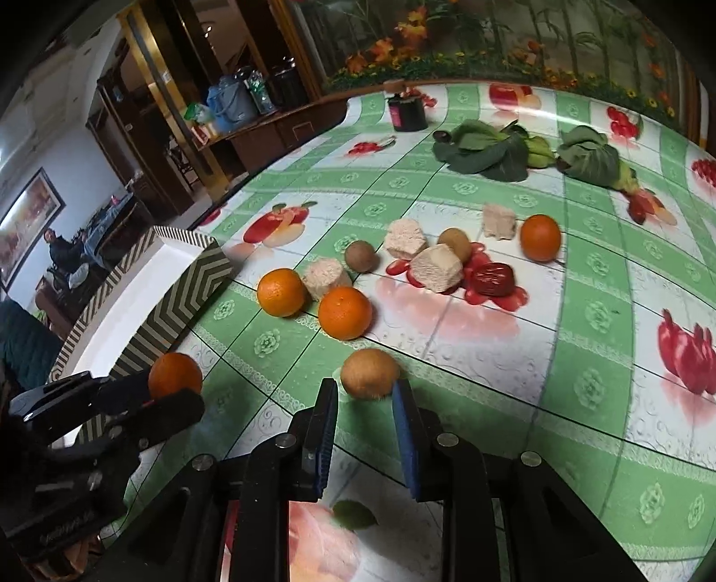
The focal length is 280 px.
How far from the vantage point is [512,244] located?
174 millimetres

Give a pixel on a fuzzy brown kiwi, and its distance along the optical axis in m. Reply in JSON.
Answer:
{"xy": [370, 373], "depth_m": 0.124}

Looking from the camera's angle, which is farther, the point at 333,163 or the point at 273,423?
the point at 333,163

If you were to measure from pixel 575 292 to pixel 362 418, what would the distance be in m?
0.15

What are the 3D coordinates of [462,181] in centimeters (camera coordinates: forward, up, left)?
(23.6, 13.6, -10.1)

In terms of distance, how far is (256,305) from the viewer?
20.9cm

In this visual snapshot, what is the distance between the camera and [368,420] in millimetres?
134

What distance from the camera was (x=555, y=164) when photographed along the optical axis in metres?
0.22

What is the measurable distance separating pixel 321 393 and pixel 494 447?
8.4cm

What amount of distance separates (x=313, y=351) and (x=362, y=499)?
92mm

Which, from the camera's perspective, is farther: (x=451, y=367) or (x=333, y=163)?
(x=333, y=163)

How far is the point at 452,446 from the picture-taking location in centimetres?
7.4

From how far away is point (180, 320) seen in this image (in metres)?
0.20

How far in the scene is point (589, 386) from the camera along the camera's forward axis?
106 mm

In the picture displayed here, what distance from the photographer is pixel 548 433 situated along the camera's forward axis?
10.2 cm

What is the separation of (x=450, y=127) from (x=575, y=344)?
1.282 ft

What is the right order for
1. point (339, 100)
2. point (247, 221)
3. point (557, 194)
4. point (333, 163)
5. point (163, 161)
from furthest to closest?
point (163, 161) > point (339, 100) > point (333, 163) > point (247, 221) > point (557, 194)

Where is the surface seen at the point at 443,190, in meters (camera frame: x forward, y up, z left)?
(0.233, 0.122, -0.079)
